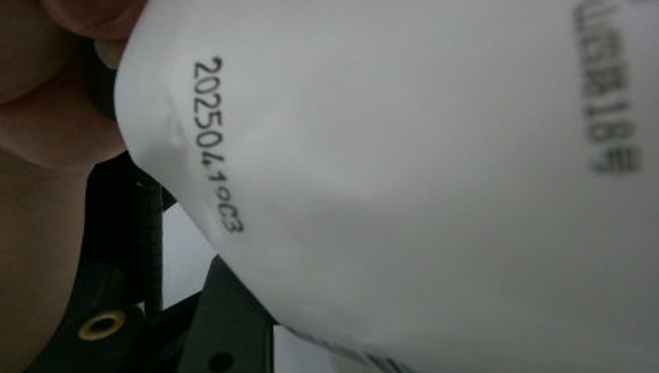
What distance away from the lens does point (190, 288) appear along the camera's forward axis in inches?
10.94

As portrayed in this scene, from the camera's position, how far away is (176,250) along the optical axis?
0.326m

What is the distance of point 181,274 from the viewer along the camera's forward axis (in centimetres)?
29.9

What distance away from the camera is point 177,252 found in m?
0.324

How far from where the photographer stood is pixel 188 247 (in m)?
0.320

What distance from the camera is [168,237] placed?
0.350 metres
